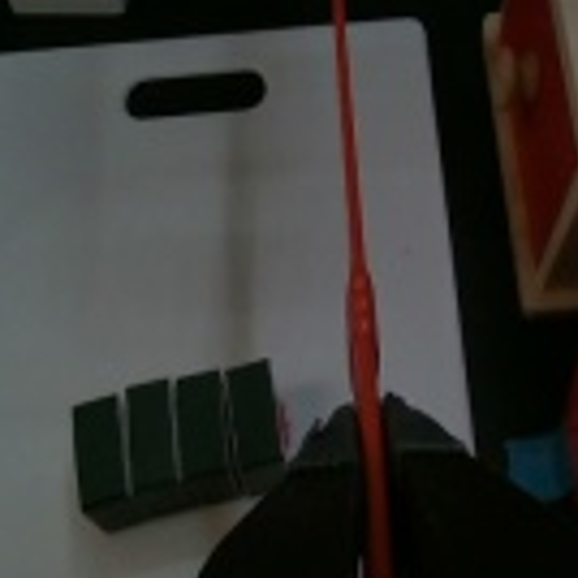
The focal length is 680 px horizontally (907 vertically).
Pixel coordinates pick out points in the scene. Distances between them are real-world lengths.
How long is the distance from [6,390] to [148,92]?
156 millimetres

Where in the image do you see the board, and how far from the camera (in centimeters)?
(45, 282), 37.8 centimeters

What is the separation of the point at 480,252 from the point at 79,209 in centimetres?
22.6

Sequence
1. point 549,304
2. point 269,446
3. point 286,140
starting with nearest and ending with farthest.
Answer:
point 269,446 → point 549,304 → point 286,140

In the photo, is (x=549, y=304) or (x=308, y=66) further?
(x=308, y=66)

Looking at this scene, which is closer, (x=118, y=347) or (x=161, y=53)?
(x=118, y=347)

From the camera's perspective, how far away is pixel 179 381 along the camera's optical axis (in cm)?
30.9

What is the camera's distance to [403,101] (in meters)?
0.406

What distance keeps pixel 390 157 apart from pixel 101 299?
172mm

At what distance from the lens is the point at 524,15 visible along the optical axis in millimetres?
351

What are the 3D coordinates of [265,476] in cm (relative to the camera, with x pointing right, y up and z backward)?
(-1.0, -6.3, -30.2)

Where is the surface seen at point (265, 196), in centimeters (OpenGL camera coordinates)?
(-1.3, 3.9, -38.9)

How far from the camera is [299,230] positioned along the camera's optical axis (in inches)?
14.96

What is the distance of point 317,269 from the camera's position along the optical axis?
370 mm

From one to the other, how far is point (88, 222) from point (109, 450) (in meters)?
0.128

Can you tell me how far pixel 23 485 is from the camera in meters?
0.337

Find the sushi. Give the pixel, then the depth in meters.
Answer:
[183,437], 0.298 meters

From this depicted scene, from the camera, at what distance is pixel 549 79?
313mm

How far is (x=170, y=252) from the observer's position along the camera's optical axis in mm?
380
